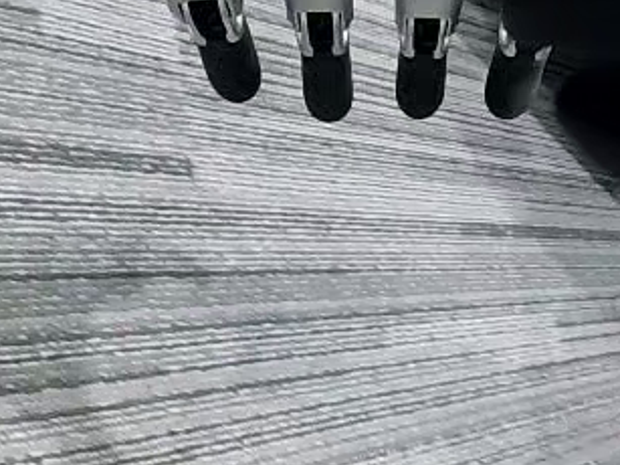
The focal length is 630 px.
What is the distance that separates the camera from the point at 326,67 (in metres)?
0.176

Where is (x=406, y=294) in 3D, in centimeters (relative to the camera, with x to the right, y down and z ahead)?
(7.7, 4.9, 49.1)

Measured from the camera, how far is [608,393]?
0.598 metres

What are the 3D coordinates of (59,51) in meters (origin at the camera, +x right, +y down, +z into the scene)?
(-0.151, -0.110, 0.402)

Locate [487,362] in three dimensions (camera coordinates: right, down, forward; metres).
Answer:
(0.148, 0.109, 0.514)

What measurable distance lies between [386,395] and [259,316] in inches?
4.34

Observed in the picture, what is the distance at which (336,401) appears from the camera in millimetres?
418

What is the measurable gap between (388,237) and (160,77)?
20.6cm

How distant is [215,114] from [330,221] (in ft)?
0.370

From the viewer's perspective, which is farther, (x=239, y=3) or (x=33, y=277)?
(x=33, y=277)

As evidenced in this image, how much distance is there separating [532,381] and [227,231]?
305 mm

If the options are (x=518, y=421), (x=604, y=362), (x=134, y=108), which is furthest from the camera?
(x=604, y=362)

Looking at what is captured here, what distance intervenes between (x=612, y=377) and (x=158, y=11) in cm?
53.3

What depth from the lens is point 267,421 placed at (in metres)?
0.385

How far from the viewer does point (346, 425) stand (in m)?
0.415

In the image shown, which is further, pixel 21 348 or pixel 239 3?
pixel 21 348

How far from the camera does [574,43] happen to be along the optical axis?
0.062 m

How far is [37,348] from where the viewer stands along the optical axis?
0.333 metres

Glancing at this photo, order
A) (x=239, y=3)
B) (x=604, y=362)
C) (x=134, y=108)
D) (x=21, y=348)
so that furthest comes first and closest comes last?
(x=604, y=362) > (x=134, y=108) > (x=21, y=348) > (x=239, y=3)

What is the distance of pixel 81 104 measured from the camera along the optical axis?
0.397 meters

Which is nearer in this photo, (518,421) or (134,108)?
(134,108)

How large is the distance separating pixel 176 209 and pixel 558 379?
37.8cm

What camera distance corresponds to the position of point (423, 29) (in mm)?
160
